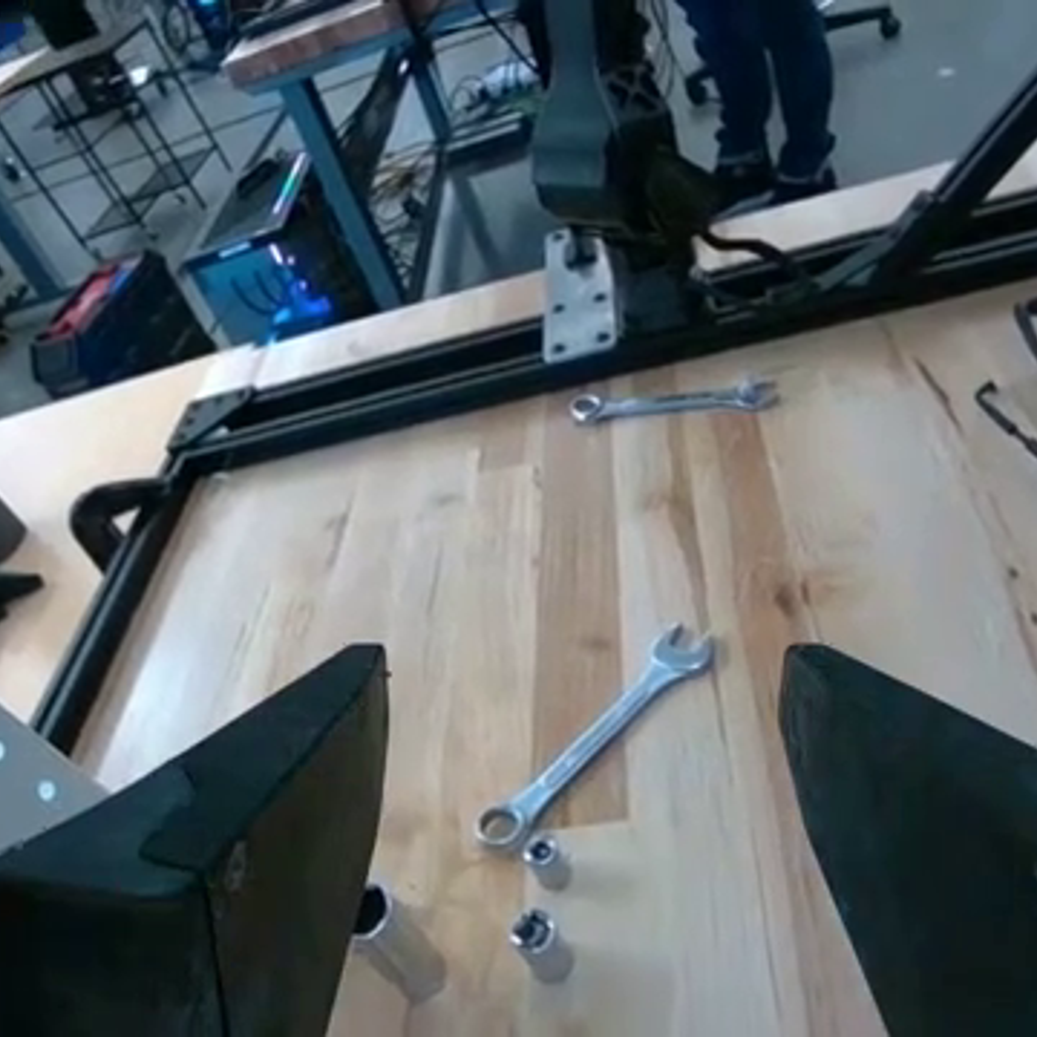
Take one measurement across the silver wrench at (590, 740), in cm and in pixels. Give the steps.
Actual size ≈ 12.8 cm
Edge pixels: (483, 843), (689, 646)
Size in the image = √((689 − 483)² + (843 − 646)²) = 285 px
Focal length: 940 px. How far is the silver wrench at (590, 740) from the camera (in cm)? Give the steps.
Depth = focal length × actual size ÷ size in the image = 940 × 12.8 ÷ 285 = 42.2 cm
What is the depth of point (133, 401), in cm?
101.6
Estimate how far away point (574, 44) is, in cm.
50.4
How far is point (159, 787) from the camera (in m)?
0.069
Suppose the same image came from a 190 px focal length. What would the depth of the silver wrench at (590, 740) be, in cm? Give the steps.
Depth = focal length × actual size ÷ size in the image = 190 × 12.8 ÷ 285 = 8.5 cm
